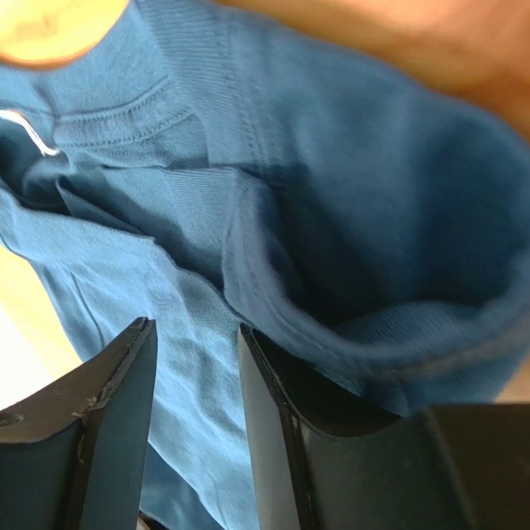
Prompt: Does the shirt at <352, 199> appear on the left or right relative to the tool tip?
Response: Right.

